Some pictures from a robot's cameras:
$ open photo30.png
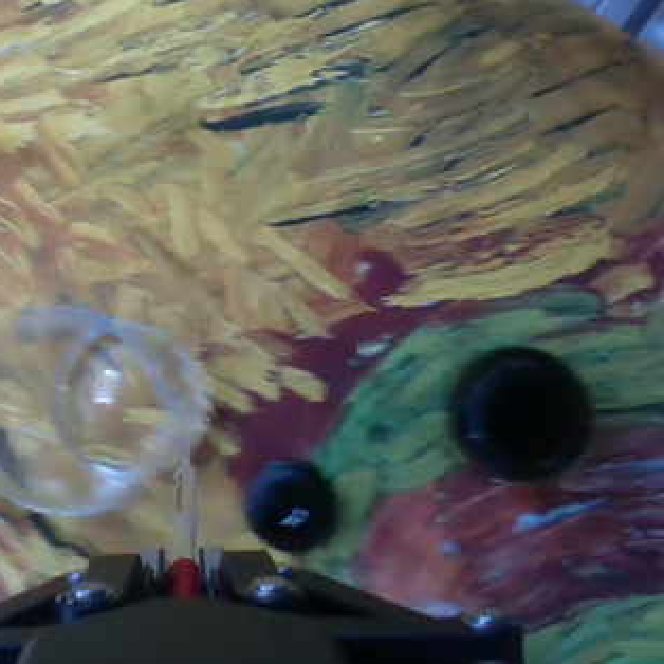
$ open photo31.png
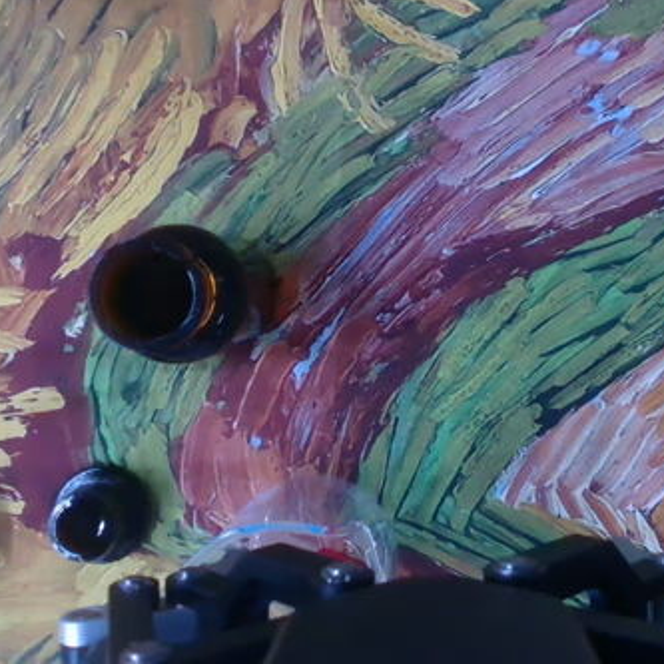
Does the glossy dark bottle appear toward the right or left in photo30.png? right
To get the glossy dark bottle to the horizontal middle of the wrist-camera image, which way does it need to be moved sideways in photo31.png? right
